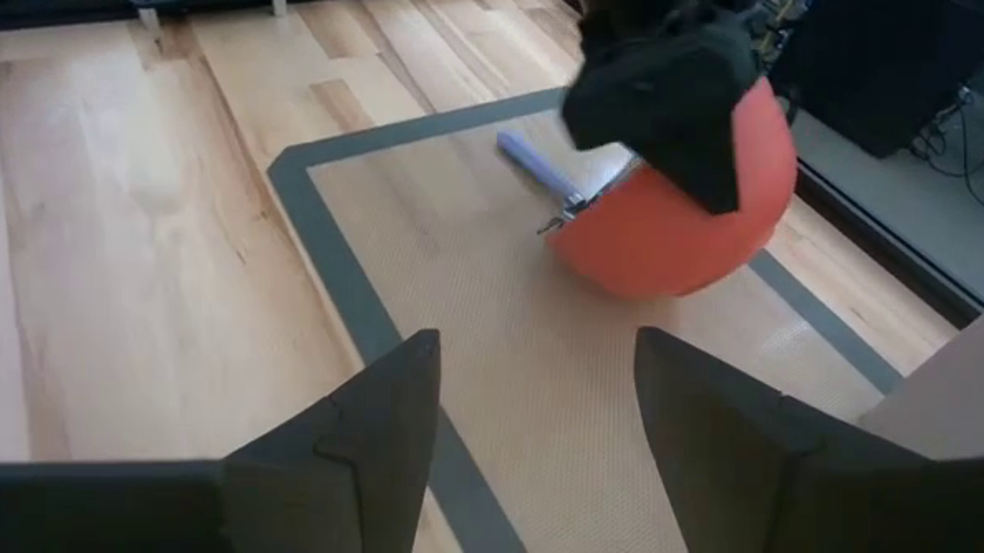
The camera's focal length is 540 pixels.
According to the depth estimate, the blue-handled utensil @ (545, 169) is 41.1 centimetres from the camera.
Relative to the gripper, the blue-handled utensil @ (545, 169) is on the right.
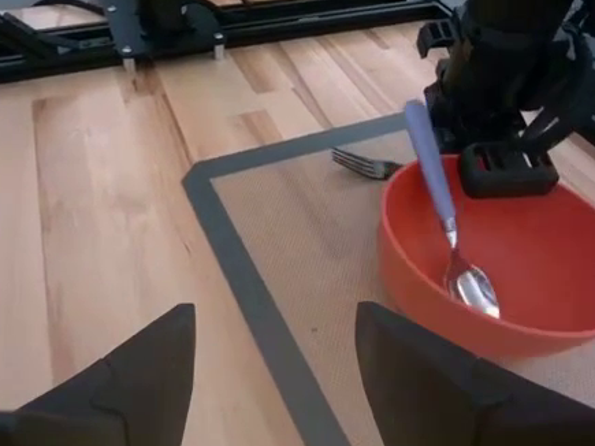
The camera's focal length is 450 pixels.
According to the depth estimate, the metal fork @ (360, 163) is 40.9 centimetres from the camera.
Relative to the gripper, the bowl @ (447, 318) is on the right.
